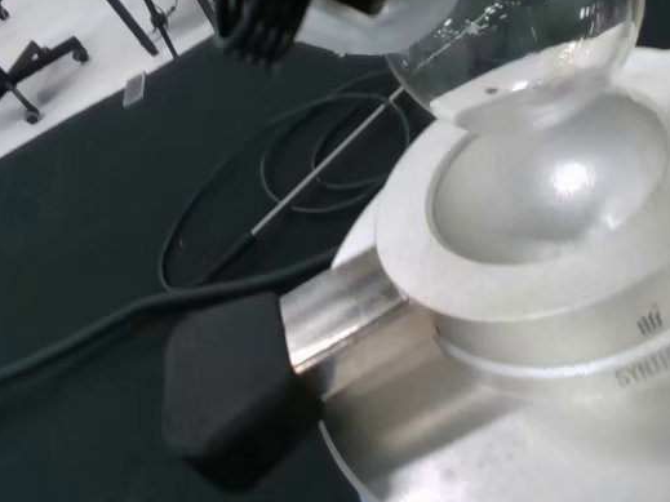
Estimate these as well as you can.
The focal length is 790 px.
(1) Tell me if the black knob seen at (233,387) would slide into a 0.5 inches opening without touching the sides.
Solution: no
